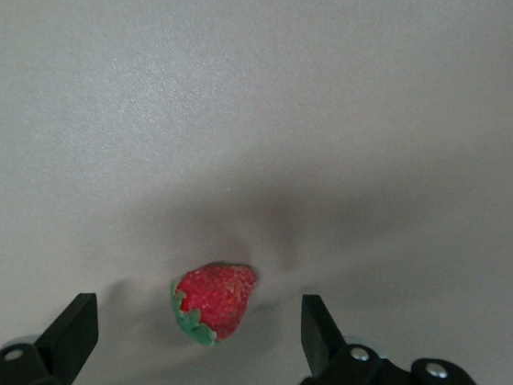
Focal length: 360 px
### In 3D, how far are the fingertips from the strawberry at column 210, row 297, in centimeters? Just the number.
3.0

